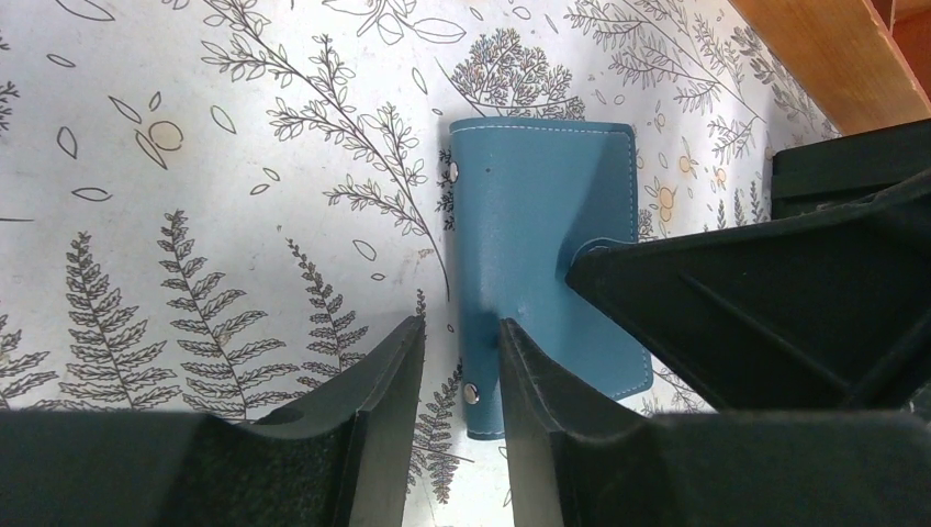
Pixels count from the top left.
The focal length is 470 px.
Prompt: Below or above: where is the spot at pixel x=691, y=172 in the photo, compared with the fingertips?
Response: above

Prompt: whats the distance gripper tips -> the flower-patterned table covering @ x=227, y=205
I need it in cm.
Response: 7.5 cm

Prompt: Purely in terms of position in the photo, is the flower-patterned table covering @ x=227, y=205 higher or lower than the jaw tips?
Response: higher

